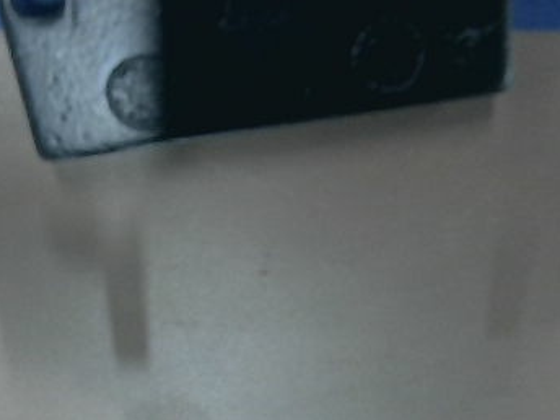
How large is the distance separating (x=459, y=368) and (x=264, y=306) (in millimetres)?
50

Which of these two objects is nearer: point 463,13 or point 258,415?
point 463,13

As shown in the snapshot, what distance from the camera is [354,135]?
15.6 centimetres

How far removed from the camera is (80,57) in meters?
0.136

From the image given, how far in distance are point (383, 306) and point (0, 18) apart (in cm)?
9.9

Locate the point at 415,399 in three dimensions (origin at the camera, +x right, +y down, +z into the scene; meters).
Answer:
(0.033, 0.046, 0.183)

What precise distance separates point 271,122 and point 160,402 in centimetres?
7.6

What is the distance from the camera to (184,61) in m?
0.137

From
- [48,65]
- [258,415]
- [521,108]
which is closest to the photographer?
[48,65]

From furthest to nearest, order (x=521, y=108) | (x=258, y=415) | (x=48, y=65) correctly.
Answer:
(x=258, y=415)
(x=521, y=108)
(x=48, y=65)

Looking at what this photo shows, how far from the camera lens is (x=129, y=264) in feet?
0.535

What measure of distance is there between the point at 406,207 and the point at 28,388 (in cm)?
9.6

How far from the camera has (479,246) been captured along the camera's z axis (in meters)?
0.168

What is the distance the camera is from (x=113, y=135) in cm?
14.1

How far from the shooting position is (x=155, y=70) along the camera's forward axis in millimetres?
138

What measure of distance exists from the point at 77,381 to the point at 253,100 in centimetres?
8.1

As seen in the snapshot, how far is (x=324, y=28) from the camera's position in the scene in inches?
5.40

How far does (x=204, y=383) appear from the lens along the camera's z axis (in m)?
0.176

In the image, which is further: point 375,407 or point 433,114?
point 375,407

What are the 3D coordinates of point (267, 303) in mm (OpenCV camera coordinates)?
(-3, 21, 169)

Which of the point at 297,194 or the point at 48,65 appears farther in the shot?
the point at 297,194

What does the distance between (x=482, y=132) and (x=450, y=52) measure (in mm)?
24

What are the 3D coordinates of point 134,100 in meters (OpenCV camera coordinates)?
(-0.027, -0.020, 0.139)
